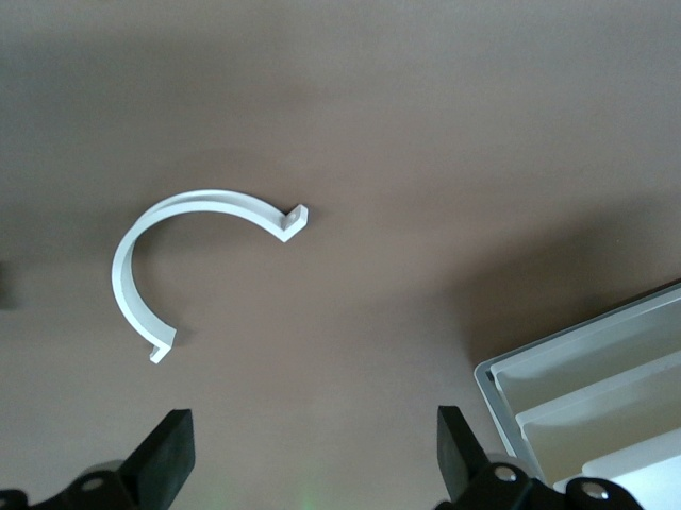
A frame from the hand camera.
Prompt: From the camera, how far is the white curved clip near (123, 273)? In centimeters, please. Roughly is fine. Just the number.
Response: 33

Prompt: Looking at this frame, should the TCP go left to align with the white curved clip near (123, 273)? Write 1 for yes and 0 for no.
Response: 1

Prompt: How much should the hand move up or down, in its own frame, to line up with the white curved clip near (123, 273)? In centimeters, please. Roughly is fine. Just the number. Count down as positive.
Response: -4

